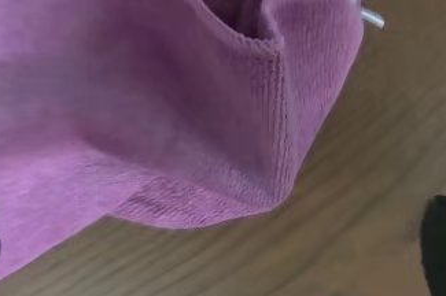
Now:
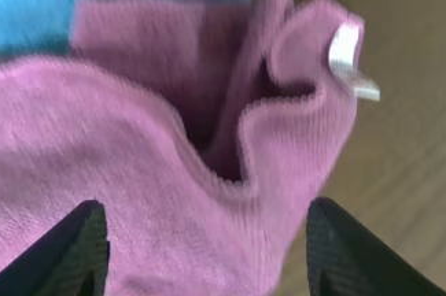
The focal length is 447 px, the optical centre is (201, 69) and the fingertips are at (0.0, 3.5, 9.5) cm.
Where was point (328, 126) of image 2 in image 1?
[342, 25]
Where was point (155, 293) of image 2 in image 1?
[167, 210]
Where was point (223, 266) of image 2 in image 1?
[238, 167]
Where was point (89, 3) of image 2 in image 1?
out of view
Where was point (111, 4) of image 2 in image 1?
out of view
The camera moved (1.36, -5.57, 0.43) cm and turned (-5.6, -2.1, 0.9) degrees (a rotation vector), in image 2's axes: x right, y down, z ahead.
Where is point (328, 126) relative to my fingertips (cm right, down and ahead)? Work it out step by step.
Same point in image 1: (342, 25)
Lens distortion: small
Corrected for the turn = (342, 25) rotated by (5.6, 2.1, -0.9) degrees = (361, -23)
Disparity in y = -23 - 126 = -149 px
Pixels from centre = -23 - 69 = -92 px
Depth = (focal length * move down - pixels from centre * move ahead) / disparity = (447 * (-5.57) - (-92) * 0.43) / (-149) = (-2489.79 - (-39.56)) / (-149) = -2450.23 / (-149) = 16.4 cm
Right of the camera = (x - centre x) * depth / focal length = (328 - 201) * 16.4 / 447 = 4.7 cm
Down from the camera = (y - centre y) * depth / focal length = (126 - 69) * 16.4 / 447 = 2.1 cm
Offset = (right, down, depth) - fingertips = (4.7, 2.1, 16.4) - (0.0, 3.5, 9.5) = (4.7, -1.4, 6.9) cm
Between the fingers? no
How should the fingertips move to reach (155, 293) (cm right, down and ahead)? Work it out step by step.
Same point in image 1: (167, 210)
Lens distortion: small
Corrected for the turn = (167, 210) rotated by (5.6, 2.1, -0.9) degrees = (186, 163)
Disparity in y = 163 - 293 = -130 px
Pixels from centre = 163 - 69 = 94 px
Depth = (focal length * move down - pixels from centre * move ahead) / disparity = (447 * (-5.57) - 94 * 0.43) / (-130) = (-2489.79 - 40.42) / (-130) = -2530.21 / (-130) = 19.5 cm
Right of the camera = (x - centre x) * depth / focal length = (155 - 201) * 19.5 / 447 = -2.0 cm
Down from the camera = (y - centre y) * depth / focal length = (293 - 69) * 19.5 / 447 = 9.8 cm
Offset = (right, down, depth) - fingertips = (-2.0, 9.8, 19.5) - (0.0, 3.5, 9.5) = (-2.0, 6.3, 10.0) cm
Between the fingers? no
